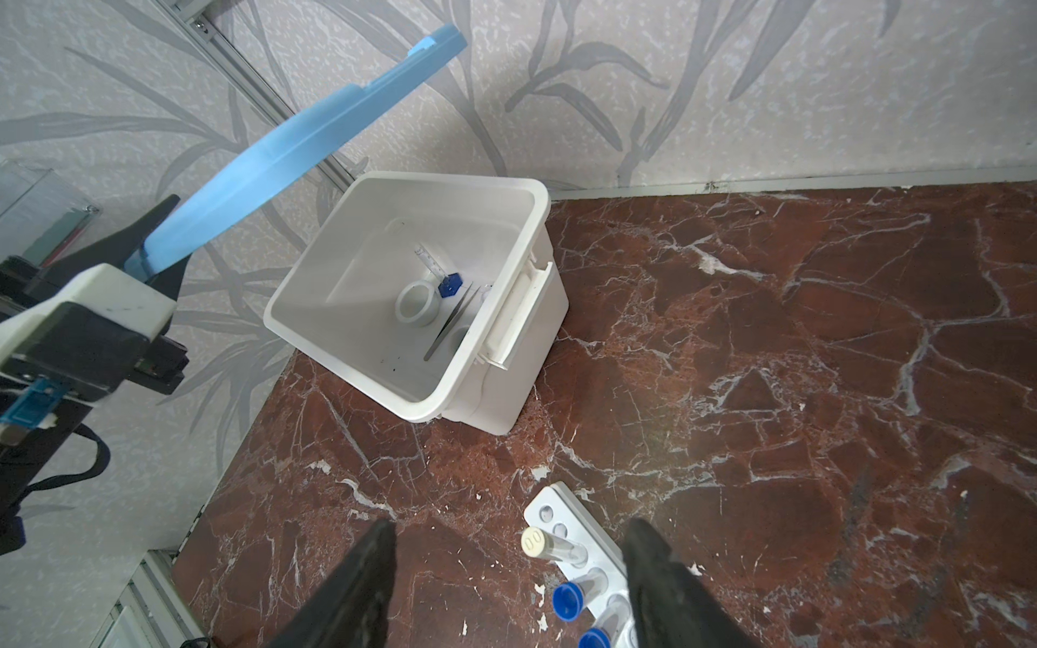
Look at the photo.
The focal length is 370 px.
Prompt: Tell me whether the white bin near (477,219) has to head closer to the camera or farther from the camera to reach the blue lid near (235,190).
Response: Closer

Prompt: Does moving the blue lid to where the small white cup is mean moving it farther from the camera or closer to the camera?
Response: Farther

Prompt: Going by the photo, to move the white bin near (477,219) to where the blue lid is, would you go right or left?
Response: Left

